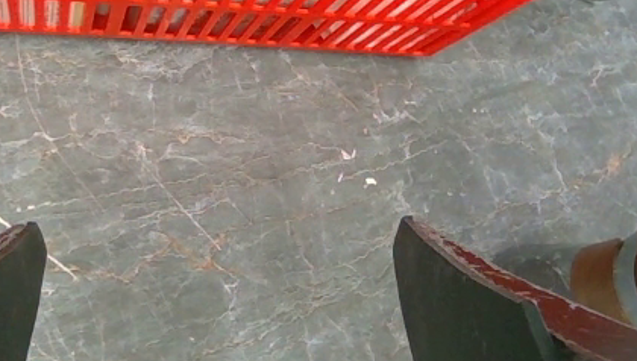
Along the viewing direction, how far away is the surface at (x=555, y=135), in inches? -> The camera is 22.0 in from the surface at (x=555, y=135).
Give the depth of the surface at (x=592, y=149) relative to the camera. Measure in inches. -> I'd estimate 22.5 in.
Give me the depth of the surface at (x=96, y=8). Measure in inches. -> About 14.9 in.
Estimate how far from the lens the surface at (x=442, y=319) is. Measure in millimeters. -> Looks like 124 mm.
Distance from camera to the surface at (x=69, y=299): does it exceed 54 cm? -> no
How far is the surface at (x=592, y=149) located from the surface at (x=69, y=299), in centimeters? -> ~43.1 cm
